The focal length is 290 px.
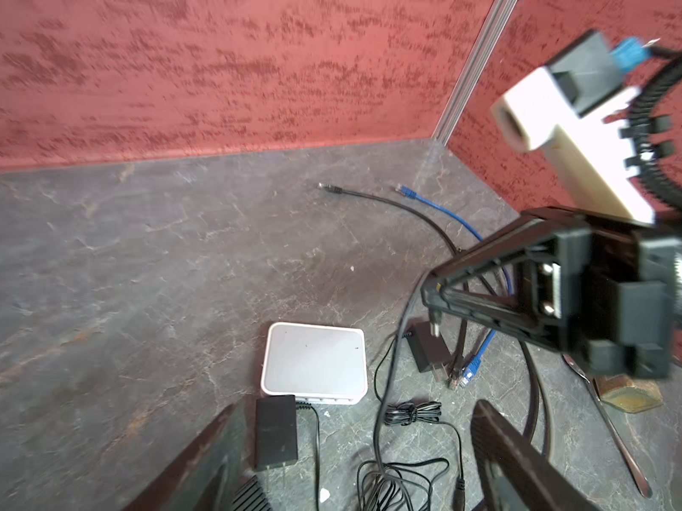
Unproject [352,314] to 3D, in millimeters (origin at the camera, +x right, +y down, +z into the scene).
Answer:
(16, 69, 366)

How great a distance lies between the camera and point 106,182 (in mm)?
408

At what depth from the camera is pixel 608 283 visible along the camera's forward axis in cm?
12.1

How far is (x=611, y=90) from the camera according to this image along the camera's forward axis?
0.412 ft

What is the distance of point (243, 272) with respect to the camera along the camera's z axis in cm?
36.8

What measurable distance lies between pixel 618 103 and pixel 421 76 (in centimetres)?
59.8

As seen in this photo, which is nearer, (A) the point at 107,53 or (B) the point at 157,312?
(B) the point at 157,312

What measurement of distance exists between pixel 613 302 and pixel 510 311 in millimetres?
52

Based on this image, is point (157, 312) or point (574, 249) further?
point (157, 312)

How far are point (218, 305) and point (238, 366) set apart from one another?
0.072 meters

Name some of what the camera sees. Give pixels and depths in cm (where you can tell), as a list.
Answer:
- blue network cable (438,208)
- thin black cord (376,425)
- small metal-tipped barrel plug (435,326)
- blue network connector (473,362): 34.8 cm
- black round cable (385,201)

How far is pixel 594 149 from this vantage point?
12.9 cm

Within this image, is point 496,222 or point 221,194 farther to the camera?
point 496,222

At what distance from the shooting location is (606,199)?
0.136 meters

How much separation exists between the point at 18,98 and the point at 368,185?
0.478 metres

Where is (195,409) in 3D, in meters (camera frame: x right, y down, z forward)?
(-0.131, 0.130, 0.269)

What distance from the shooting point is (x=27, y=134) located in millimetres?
390

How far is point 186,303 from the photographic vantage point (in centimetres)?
32.7
